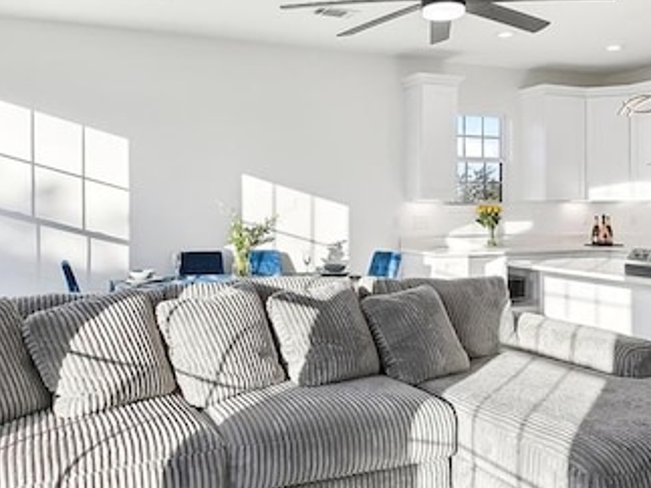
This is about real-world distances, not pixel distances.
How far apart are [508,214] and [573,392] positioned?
4641 mm

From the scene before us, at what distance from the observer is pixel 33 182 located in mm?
5526

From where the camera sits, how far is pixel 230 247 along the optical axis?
6176 millimetres

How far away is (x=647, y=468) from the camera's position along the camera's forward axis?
237cm

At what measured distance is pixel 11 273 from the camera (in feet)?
18.0

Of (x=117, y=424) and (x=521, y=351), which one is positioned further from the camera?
(x=521, y=351)

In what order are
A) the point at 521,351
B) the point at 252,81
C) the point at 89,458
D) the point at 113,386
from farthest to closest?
the point at 252,81
the point at 521,351
the point at 113,386
the point at 89,458

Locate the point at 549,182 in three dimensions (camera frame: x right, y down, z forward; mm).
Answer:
(2427, -679, 7243)

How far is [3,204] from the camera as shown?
17.9 ft

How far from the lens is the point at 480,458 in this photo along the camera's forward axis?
2811 millimetres

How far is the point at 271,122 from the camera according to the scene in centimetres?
636

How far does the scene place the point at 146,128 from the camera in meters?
5.86

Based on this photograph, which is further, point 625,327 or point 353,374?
point 625,327

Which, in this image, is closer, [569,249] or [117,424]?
[117,424]

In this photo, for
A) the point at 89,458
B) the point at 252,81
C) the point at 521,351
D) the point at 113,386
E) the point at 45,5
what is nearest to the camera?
the point at 89,458

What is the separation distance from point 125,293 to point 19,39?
340 cm

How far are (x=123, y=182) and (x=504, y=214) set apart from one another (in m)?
4.08

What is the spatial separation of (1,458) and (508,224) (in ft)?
20.0

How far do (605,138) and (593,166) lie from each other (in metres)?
0.33

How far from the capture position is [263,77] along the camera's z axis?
6.29 metres

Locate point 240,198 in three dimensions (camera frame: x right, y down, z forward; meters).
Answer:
(-0.80, -0.44, 6.26)

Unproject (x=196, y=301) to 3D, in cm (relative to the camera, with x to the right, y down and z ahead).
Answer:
(-62, 27, 319)

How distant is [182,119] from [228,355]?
11.4ft
